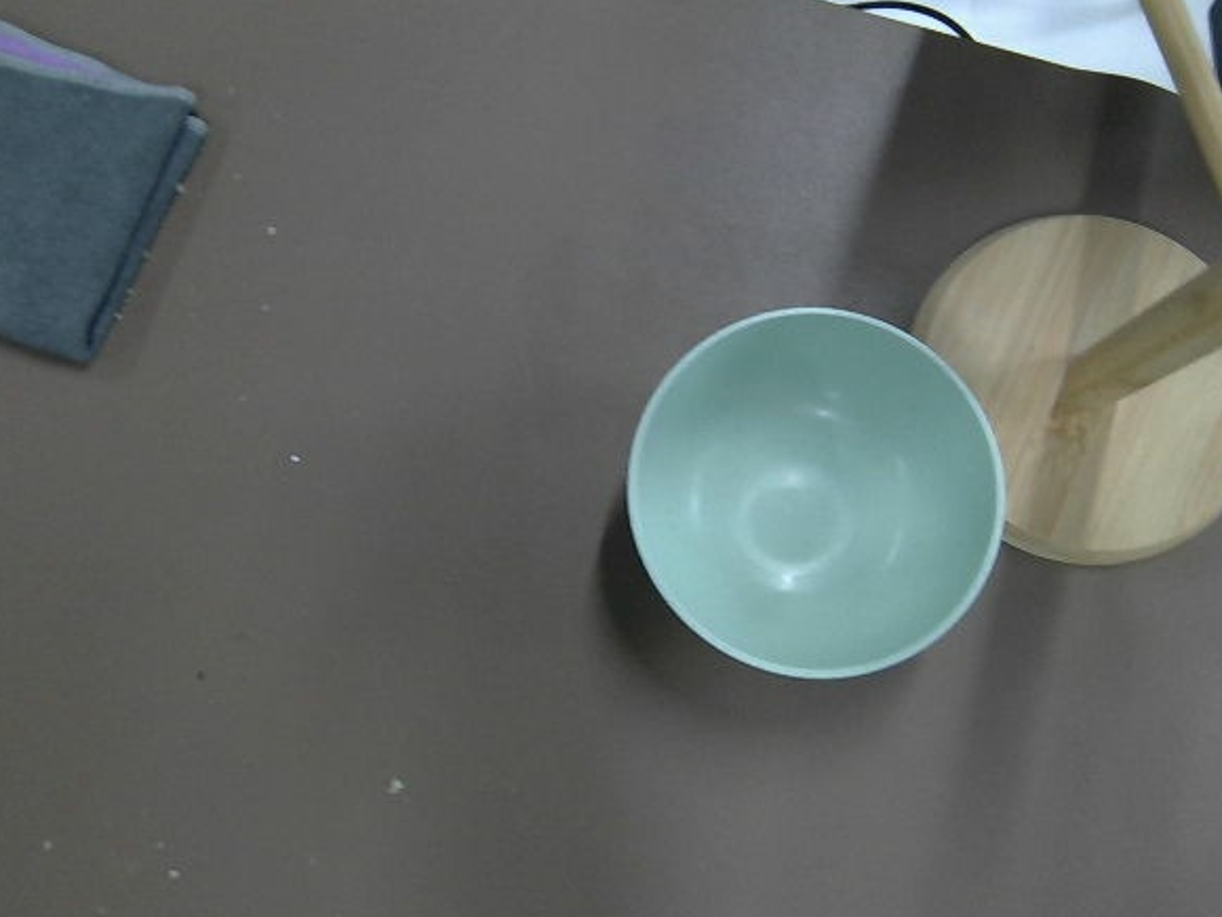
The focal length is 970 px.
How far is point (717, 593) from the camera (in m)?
0.374
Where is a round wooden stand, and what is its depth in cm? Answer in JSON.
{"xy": [1119, 479], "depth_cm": 40.0}
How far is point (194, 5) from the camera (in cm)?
44.3
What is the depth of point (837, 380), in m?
0.385
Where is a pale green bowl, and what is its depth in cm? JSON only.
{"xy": [816, 479], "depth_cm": 39.9}
